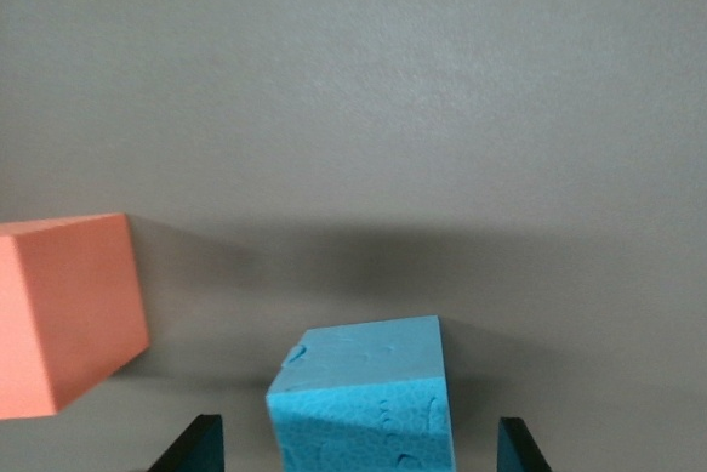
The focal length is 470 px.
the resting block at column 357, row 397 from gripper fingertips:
1.0 inches
